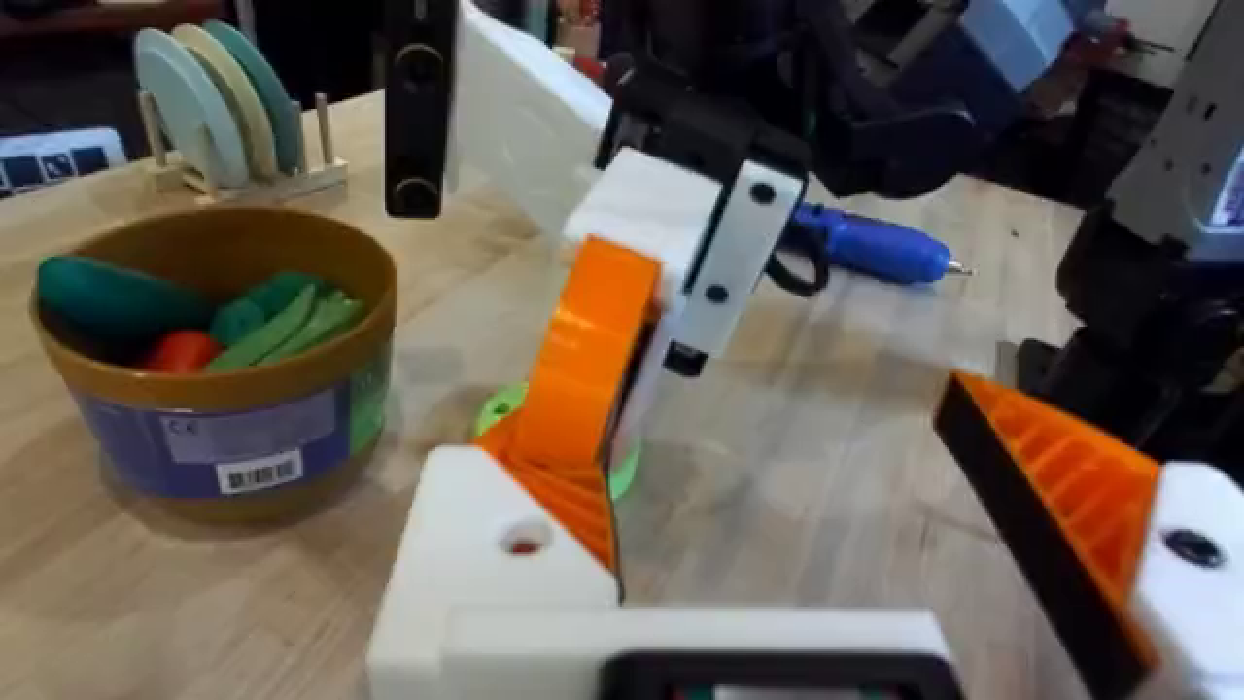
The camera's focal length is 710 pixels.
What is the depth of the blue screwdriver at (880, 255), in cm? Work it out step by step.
Actual span: about 4.6 cm
Edges: (875, 277), (888, 224)
Span in the image = sqrt((888 - 875)^2 + (277 - 224)^2) = 55 px
Distance = focal length * actual span / span in the image = 710 * 4.6 / 55 = 59.4 cm
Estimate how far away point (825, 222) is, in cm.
61.3
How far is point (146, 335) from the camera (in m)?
0.31
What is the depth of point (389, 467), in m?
0.36
